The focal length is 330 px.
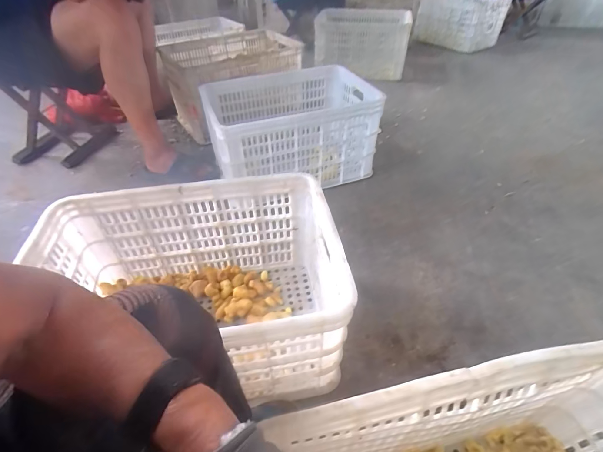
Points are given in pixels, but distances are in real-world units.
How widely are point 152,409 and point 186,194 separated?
1.624 feet

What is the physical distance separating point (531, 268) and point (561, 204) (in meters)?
0.356

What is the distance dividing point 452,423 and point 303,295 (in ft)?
1.332

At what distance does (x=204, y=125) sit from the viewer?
1217 mm

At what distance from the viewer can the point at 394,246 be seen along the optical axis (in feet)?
3.023

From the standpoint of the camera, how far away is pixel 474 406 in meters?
0.413

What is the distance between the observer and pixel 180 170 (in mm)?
1161

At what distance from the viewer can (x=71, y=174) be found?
3.907 ft

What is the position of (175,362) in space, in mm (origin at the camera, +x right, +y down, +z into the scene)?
(-93, 101, 241)

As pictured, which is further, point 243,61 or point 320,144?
point 243,61

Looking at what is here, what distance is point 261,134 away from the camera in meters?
0.888

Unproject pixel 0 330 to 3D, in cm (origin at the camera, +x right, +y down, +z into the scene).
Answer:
(-20.0, 6.9, 21.5)

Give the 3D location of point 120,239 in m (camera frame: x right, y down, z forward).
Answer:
(-0.393, 0.030, 0.706)

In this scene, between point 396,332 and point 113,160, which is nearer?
point 396,332

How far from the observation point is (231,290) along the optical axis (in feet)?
2.515

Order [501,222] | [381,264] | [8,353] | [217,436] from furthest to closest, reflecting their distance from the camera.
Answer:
[501,222] > [381,264] > [8,353] > [217,436]

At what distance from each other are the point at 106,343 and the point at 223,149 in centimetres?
72.6

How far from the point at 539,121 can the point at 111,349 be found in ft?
5.930

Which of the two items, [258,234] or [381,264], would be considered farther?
[381,264]

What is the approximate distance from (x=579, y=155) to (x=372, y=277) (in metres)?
1.048

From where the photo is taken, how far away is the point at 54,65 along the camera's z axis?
0.957 meters

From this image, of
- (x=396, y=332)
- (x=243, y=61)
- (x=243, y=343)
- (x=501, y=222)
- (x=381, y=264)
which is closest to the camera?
(x=243, y=343)

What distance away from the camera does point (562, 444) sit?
20.96 inches
